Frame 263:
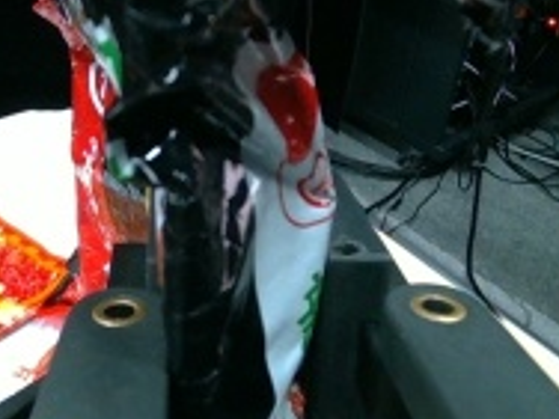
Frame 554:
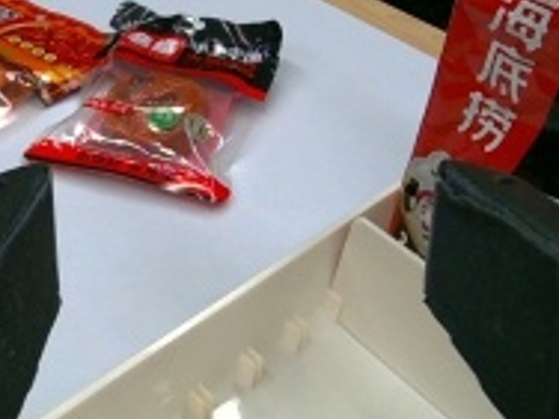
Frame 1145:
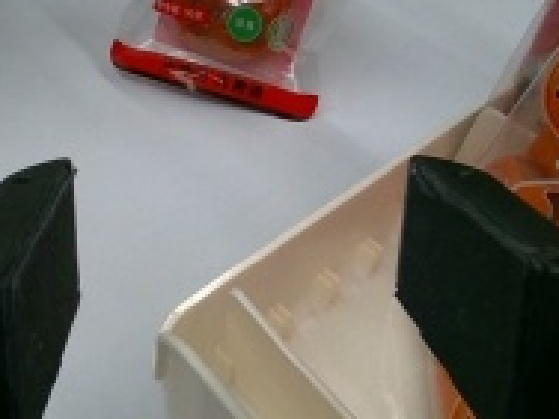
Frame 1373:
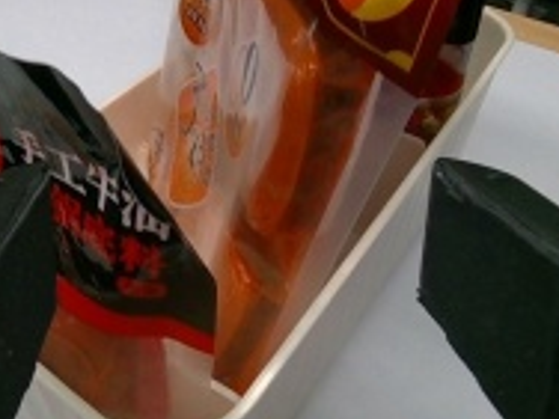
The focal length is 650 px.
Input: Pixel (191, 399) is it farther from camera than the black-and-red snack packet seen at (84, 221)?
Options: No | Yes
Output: Yes
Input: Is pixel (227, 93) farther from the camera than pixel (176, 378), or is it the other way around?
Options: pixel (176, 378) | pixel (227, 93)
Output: pixel (227, 93)
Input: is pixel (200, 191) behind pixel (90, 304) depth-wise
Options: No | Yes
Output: Yes
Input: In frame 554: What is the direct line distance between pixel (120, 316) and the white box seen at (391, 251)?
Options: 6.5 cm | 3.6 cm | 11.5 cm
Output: 11.5 cm
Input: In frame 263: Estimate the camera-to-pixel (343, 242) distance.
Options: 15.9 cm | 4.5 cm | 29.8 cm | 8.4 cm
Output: 8.4 cm
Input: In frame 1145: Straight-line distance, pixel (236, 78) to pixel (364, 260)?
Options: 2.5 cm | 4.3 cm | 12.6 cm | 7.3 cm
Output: 12.6 cm
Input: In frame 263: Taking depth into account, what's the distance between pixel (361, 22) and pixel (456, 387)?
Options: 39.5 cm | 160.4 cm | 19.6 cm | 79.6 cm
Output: 160.4 cm
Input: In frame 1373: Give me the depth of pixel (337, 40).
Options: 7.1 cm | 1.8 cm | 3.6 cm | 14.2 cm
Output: 14.2 cm
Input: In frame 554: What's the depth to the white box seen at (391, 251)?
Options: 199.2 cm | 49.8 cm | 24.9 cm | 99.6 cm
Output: 24.9 cm
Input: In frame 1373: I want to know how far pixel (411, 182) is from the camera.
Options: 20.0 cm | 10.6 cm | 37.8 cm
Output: 20.0 cm
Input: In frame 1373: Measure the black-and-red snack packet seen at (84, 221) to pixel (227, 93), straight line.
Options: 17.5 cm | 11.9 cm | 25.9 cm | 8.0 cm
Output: 8.0 cm
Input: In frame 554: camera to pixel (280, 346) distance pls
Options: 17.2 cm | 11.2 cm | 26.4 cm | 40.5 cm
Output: 26.4 cm
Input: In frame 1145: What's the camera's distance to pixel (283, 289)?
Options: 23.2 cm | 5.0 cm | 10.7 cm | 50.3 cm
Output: 23.2 cm
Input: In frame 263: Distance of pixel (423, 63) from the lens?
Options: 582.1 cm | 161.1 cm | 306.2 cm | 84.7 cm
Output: 161.1 cm
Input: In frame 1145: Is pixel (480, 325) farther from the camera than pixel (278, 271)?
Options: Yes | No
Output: No
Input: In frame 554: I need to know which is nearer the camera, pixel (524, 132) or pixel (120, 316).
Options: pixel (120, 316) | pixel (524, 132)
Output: pixel (524, 132)
